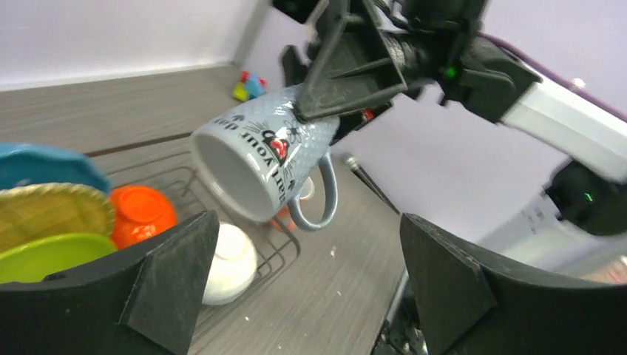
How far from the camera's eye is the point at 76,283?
64 mm

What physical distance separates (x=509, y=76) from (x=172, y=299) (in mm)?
323

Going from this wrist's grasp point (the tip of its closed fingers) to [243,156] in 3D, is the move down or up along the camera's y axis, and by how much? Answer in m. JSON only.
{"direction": "up", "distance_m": 0.030}

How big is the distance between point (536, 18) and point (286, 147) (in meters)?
0.70

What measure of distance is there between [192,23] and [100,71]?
0.757 ft

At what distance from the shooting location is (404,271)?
0.72 m

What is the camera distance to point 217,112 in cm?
73.8

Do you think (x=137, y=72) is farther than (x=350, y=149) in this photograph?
No

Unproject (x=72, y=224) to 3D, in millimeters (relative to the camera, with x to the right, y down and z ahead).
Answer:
(-244, 47, 320)

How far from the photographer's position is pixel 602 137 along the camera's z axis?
1.084 feet

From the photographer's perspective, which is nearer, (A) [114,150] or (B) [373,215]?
(A) [114,150]

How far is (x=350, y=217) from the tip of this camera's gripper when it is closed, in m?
0.61

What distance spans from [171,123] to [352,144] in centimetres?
47.8

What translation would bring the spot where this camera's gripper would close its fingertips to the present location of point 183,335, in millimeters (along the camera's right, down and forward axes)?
(-42, 36, -39)

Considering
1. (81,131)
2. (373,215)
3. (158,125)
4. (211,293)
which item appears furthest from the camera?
(373,215)

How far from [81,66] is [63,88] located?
65 mm

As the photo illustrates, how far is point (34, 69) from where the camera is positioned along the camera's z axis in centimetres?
52.8

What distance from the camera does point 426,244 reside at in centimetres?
11.6

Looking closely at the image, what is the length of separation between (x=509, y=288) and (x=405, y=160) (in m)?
0.82

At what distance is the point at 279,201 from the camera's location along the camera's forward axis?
0.606ft

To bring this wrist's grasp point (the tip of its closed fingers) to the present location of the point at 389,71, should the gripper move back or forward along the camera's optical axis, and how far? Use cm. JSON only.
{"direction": "forward", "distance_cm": 7.3}

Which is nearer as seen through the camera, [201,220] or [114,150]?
[201,220]

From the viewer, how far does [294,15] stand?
299mm

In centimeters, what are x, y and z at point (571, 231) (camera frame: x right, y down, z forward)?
(33.3, 6.9, 40.9)

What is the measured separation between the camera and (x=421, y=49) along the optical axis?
0.28 metres

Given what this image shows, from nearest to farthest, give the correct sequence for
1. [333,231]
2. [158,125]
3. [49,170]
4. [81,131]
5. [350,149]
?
[49,170]
[81,131]
[158,125]
[333,231]
[350,149]

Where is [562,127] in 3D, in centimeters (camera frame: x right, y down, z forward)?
(25.7, -5.3, 32.6)
